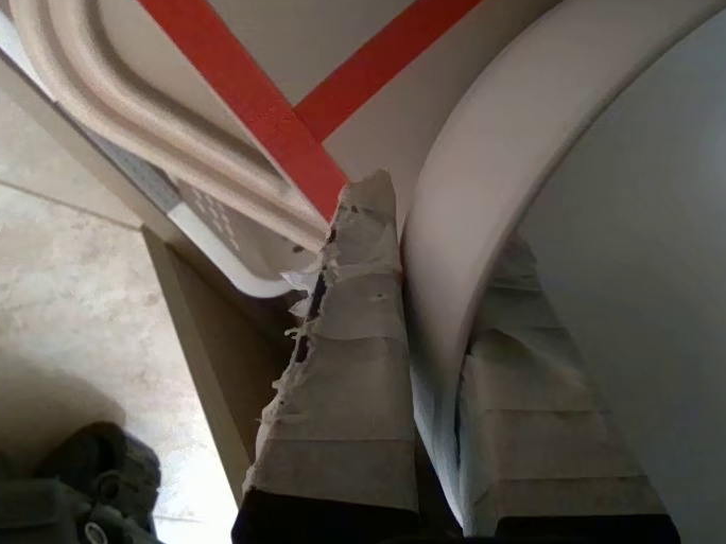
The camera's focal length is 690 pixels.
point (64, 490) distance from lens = 54.7 cm
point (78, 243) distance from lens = 64.1 cm
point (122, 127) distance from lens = 22.5 cm
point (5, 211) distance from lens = 60.1 cm
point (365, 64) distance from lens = 13.9 cm
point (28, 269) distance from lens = 63.4 cm
